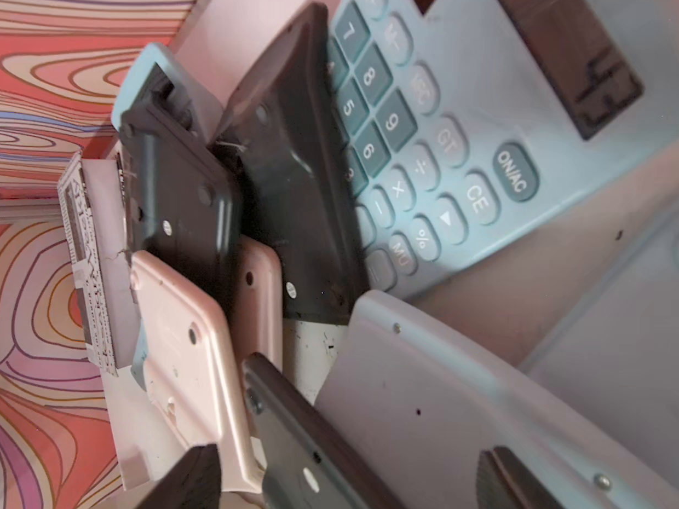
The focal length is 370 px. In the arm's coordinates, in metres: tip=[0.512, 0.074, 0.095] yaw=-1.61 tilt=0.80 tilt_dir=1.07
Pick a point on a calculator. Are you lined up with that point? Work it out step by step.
Calculator: at (517, 74)
Spot straight below the gripper: (425, 418)
Offset right in the image ≈ 0.016 m
Offset up in the image ≈ 0.099 m
Image right, in the arm's axes = (cos(yaw), sin(yaw)) = (cos(-1.61), sin(-1.61)) = (-0.039, -0.999)
Image up, in the arm's axes = (-sin(yaw), cos(yaw)) = (0.999, -0.039)
Move = offset right × image right + offset up × image up = 0.016 × (-0.039, -0.999) + 0.099 × (0.999, -0.039) = (0.098, -0.020) m
New position = tip + move = (0.512, 0.074) + (0.098, -0.020) = (0.610, 0.054) m
Distance to move = √(0.098² + (-0.020)²) = 0.100 m
Lined up (within 0.02 m)? 0.100 ≥ 0.02, so no
